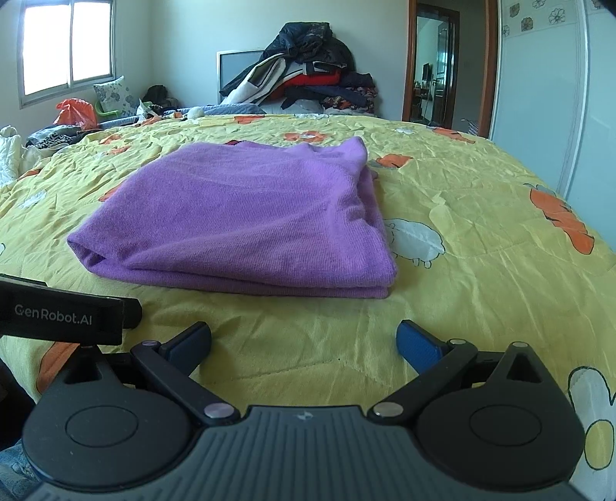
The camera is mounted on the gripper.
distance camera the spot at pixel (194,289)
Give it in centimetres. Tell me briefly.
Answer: The spot at pixel (194,289) has a depth from the camera of 17.2 cm.
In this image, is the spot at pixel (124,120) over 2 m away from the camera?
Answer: no
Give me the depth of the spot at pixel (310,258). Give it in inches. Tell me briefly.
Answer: The estimated depth of the spot at pixel (310,258) from the camera is 6.5 in.
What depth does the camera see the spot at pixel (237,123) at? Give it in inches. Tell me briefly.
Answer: Along the camera's viewing axis, the spot at pixel (237,123) is 27.6 in out.
